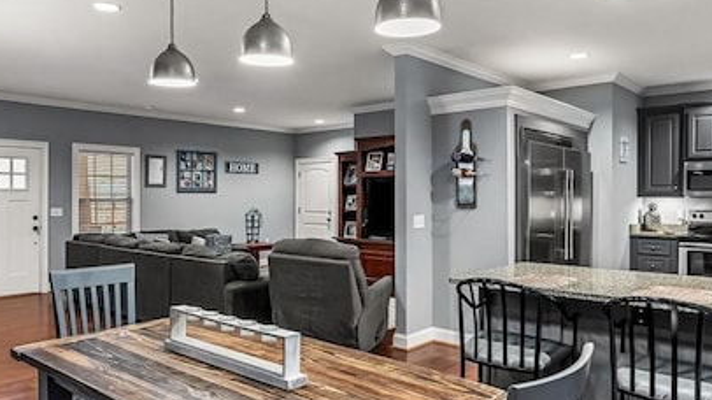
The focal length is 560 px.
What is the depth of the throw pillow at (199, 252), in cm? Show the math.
Endpoints: (182, 250), (221, 254)
Real span ≈ 35.8 cm
Apparent span = √((221 − 182)² + (254 − 250)²) = 39 px
Depth = focal length × real span ÷ apparent span = 560 × 35.8 ÷ 39 = 514.1 cm
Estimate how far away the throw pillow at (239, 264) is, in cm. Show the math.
Endpoints: (226, 266), (259, 266)
Real span ≈ 28.7 cm
Apparent span = 259 − 226 = 33 px
Depth = focal length × real span ÷ apparent span = 560 × 28.7 ÷ 33 = 487.0 cm
